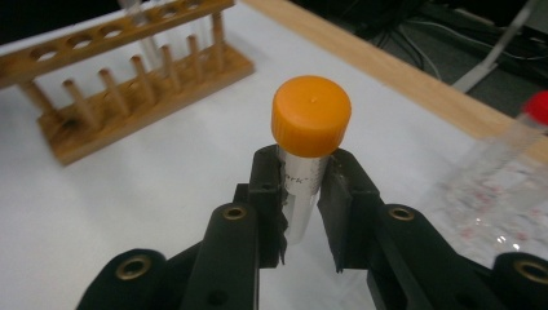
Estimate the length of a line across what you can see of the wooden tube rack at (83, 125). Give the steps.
Actual span ≈ 22.5 cm
Edge pixels: (39, 108), (231, 46)
Apparent span = √((231 - 39)² + (108 - 46)²) = 202 px
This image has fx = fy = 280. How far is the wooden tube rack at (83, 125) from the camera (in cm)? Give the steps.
Depth = focal length × actual span / apparent span = 280 × 22.5 / 202 = 31.2 cm
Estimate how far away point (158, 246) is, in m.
0.231
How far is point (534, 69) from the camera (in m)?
1.410
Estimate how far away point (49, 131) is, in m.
0.282
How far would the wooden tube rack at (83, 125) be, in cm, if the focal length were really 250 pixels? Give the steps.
Depth = focal length × actual span / apparent span = 250 × 22.5 / 202 = 27.8 cm
